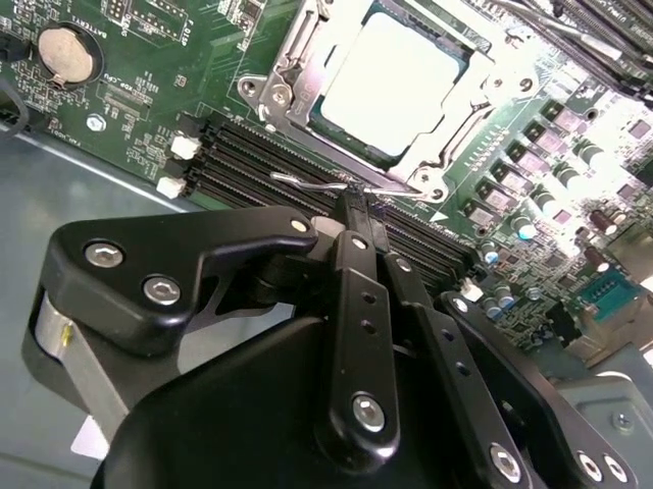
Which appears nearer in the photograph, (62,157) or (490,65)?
(490,65)

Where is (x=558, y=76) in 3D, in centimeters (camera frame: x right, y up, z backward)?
(9.1, 6.4, -15.5)

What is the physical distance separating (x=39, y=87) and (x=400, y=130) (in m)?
0.15

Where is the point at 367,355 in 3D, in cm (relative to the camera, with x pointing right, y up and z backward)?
(0.8, -2.1, -7.4)

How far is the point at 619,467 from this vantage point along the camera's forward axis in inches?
3.18

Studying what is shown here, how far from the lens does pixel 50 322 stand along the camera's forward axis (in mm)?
73

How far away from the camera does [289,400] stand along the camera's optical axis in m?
0.07

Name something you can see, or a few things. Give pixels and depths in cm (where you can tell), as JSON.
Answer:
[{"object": "closed cpu cover", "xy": [464, 97], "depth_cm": 15.5}, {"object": "thin wire locking lever", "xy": [327, 185]}]

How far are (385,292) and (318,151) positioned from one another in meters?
0.09

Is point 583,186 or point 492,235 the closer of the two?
point 583,186

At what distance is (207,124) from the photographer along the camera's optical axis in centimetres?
15.9

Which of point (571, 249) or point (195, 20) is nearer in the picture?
point (195, 20)

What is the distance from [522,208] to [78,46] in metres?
0.20

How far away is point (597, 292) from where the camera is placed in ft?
0.69

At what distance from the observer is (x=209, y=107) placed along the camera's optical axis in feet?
0.55

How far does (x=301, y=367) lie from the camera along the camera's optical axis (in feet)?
0.24

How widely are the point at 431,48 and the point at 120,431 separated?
147mm

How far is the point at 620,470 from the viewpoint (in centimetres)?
8.0
